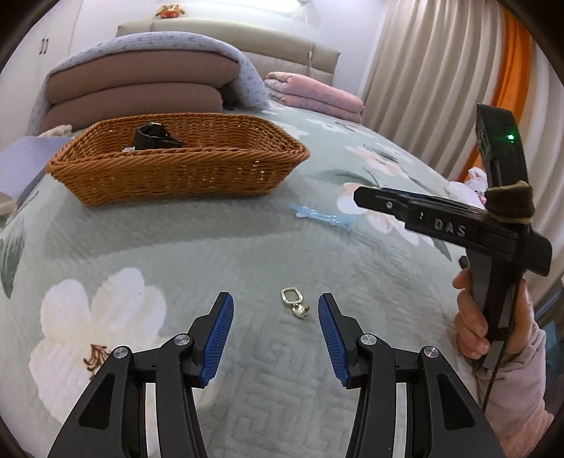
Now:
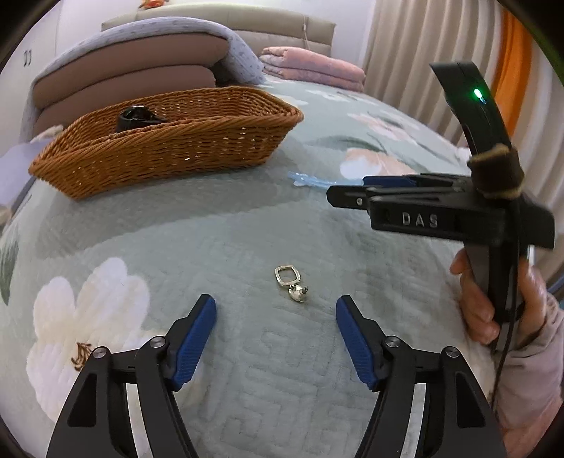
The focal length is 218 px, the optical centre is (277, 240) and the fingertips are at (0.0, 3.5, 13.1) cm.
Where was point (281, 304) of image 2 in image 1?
[286, 320]
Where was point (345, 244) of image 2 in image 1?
[340, 272]
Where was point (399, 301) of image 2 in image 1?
[388, 322]
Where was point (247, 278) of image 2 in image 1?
[256, 296]
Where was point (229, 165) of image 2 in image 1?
[238, 192]
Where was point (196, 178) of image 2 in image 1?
[208, 202]
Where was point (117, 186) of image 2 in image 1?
[132, 199]
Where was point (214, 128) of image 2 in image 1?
[232, 159]
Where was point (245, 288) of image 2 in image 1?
[254, 304]
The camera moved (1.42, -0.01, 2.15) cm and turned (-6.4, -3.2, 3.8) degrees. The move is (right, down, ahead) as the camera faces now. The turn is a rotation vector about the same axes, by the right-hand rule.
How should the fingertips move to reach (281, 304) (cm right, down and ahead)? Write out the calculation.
Same point in image 1: (286, 320)
Lens distortion: small
Corrected for the turn = (286, 320) rotated by (6.4, 3.2, -3.8) degrees = (302, 293)
Disparity in x = 302 - 281 = 21 px
Pixels from centre = 302 - 277 = 25 px
Depth = (focal length × move right - pixels from centre × move ahead) / disparity = (218 × 1.42 - 25 × 2.15) / 21 = (309.56 - 53.75) / 21 = 255.81 / 21 = 12.2 cm
Right of the camera = (x - centre x) × depth / focal length = (281 - 277) × 12.2 / 218 = 0.2 cm
Down from the camera = (y - centre y) × depth / focal length = (304 - 240) × 12.2 / 218 = 3.6 cm
From the fingertips = (right, down, depth) - fingertips = (0.2, 3.6, 12.2) - (0.0, 3.5, 13.1) = (0.2, 0.1, -0.9) cm
Between the fingers? yes
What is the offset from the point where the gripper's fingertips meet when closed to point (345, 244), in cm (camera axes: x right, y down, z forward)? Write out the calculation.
Same point in image 1: (340, 272)
Lens distortion: small
Corrected for the turn = (340, 272) rotated by (6.4, 3.2, -3.8) degrees = (354, 243)
Disparity in x = 354 - 345 = 9 px, too small to triangulate
Estimated depth ≈ 16.2 cm
Right of the camera = (x - centre x) × depth / focal length = (345 - 277) × 16.2 / 218 = 5.1 cm
Down from the camera = (y - centre y) × depth / focal length = (244 - 240) × 16.2 / 218 = 0.3 cm
From the fingertips = (right, down, depth) - fingertips = (5.1, 0.3, 16.2) - (0.0, 3.5, 13.1) = (5.1, -3.2, 3.1) cm
Between the fingers? no
